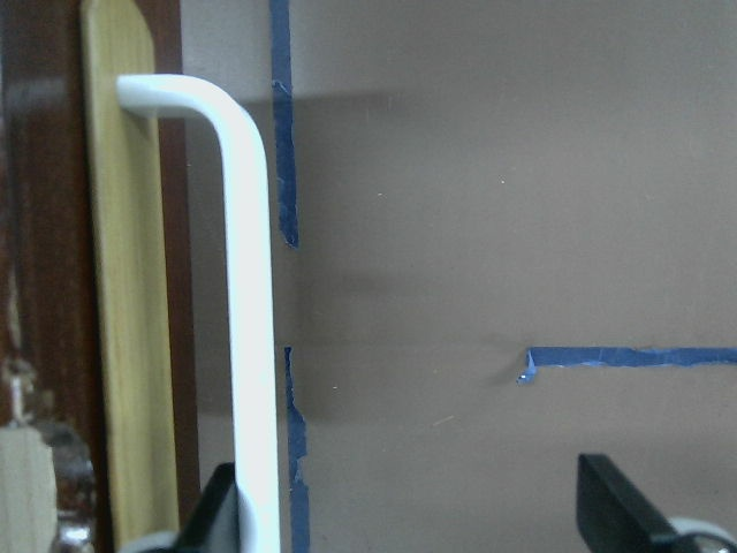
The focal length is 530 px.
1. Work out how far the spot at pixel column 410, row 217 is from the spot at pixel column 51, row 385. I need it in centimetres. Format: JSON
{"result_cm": 18.5}
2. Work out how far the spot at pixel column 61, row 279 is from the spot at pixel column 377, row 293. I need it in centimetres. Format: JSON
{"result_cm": 17.1}
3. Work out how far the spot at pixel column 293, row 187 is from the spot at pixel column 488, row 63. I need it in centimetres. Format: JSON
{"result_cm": 11.5}
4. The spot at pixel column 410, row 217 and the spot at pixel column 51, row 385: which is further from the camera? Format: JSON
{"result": "spot at pixel column 410, row 217"}
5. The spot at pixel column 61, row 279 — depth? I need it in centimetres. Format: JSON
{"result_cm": 12.1}
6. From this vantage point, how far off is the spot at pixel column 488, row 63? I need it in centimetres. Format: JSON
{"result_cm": 26.1}
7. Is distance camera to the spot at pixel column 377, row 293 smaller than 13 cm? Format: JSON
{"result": false}
